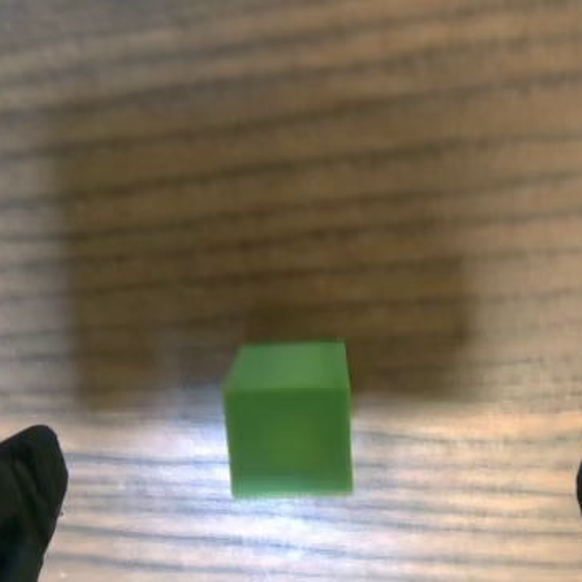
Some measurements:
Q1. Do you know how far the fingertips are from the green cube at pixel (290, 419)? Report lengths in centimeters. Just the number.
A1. 0.9

